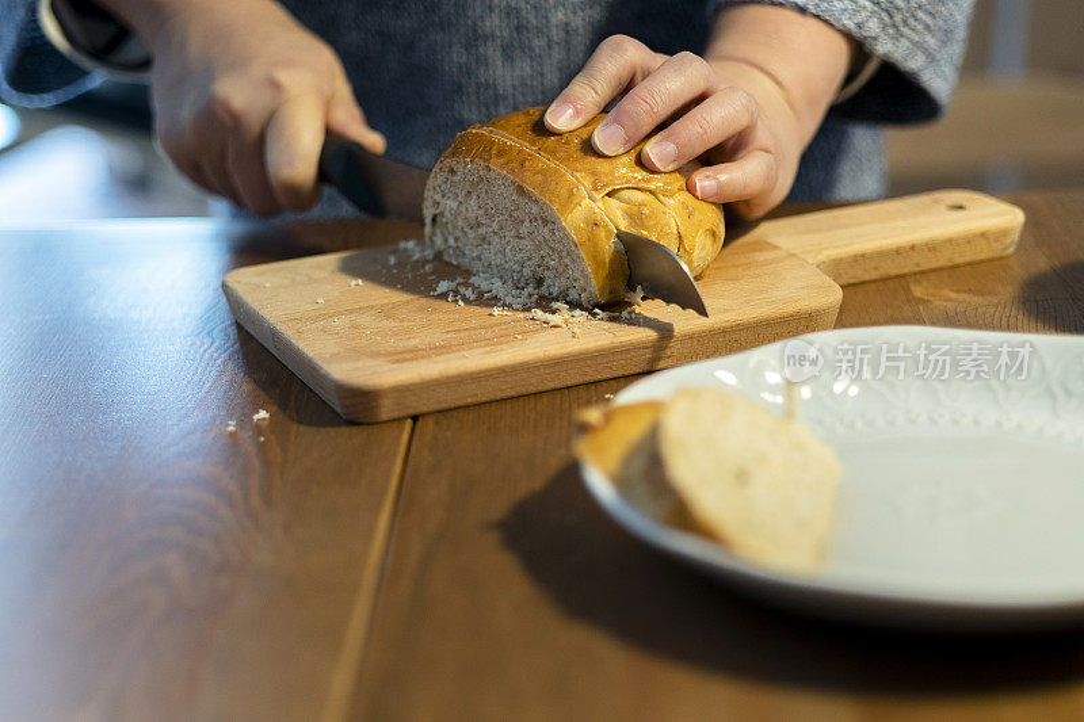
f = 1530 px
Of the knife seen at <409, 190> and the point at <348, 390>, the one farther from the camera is the knife seen at <409, 190>.
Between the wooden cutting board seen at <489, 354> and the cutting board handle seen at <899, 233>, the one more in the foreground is the wooden cutting board.
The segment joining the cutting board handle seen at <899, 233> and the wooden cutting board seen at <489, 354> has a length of 21.1 cm.
